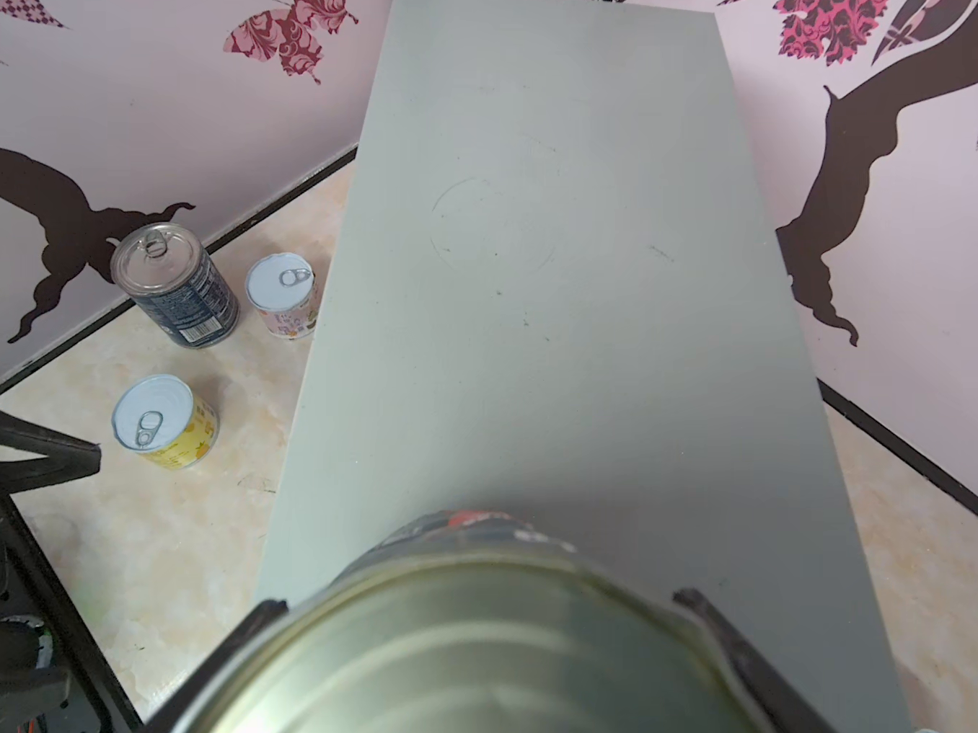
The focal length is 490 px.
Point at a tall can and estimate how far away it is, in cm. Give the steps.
Pixel: (165, 272)
Opposite edges: (148, 314), (208, 254)
Size in the image = √((208 - 148)² + (314 - 254)²) = 85 px
Actual size ≈ 8.3 cm
Distance = focal length × actual size / size in the image = 490 × 8.3 / 85 = 47.8 cm
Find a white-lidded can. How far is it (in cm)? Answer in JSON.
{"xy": [280, 284], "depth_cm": 54.7}
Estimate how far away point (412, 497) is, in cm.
17.2
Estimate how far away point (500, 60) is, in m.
0.283
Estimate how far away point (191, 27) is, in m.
0.522
